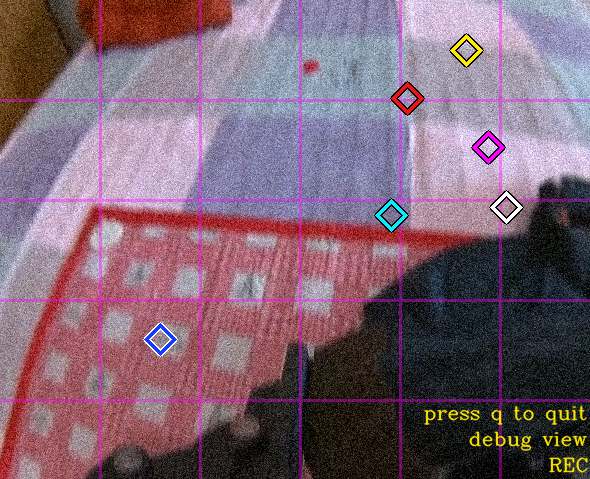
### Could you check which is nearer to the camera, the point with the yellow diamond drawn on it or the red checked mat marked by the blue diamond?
The red checked mat marked by the blue diamond.

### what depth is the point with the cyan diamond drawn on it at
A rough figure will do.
About 390 mm.

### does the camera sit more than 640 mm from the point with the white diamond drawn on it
No.

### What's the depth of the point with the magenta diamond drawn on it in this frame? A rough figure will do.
About 417 mm.

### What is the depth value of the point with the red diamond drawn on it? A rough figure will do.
About 480 mm.

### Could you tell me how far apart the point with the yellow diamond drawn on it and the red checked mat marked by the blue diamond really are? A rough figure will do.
About 703 mm.

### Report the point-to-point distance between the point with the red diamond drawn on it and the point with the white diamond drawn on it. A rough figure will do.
About 233 mm.

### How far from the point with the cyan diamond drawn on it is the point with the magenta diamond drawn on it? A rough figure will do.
About 196 mm.

